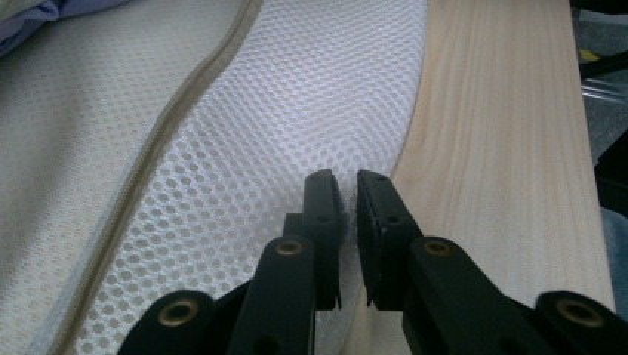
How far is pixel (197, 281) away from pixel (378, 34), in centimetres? 12.9 cm
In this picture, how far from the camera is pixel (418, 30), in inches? 6.1 in
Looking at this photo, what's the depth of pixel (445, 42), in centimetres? 16.5 cm
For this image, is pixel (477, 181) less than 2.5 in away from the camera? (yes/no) no
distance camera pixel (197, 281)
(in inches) 3.5 in
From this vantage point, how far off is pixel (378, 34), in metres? 0.149 m
